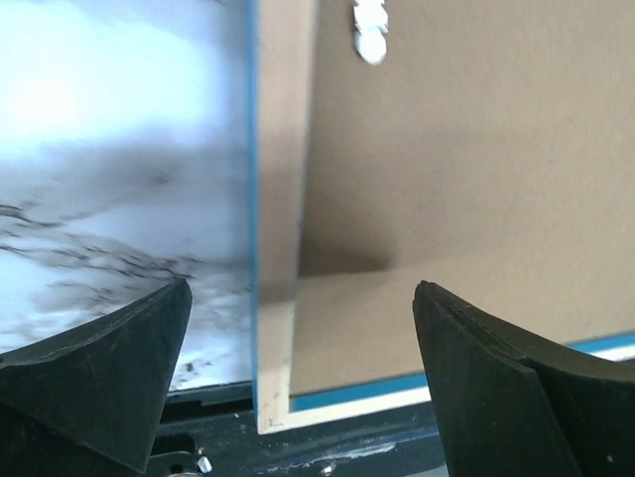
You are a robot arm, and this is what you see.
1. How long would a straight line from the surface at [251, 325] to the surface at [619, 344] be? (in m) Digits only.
0.257
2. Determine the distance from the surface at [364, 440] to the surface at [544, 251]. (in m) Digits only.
0.171
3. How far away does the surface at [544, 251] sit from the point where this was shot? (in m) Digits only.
0.198
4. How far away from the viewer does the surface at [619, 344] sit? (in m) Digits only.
0.266
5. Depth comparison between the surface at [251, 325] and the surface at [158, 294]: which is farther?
surface at [251, 325]
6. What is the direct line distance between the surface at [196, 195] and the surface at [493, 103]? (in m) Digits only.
0.113
